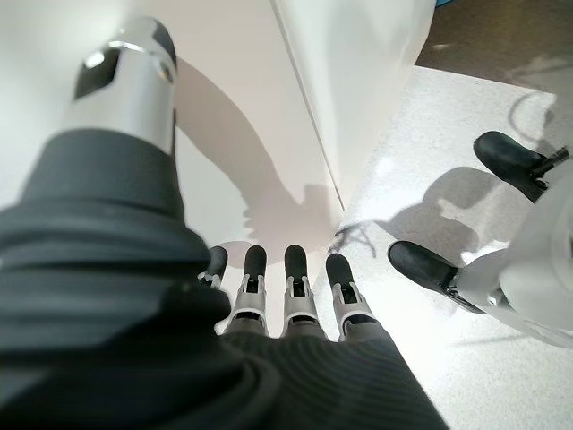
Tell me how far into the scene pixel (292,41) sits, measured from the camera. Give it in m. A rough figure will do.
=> approximately 0.17 m
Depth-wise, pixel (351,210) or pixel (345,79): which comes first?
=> pixel (345,79)
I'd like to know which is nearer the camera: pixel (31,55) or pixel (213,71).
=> pixel (31,55)
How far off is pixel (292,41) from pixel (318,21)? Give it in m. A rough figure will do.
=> approximately 0.03 m
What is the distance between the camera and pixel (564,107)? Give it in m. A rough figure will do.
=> approximately 0.56 m
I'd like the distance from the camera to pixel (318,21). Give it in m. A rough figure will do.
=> approximately 0.18 m
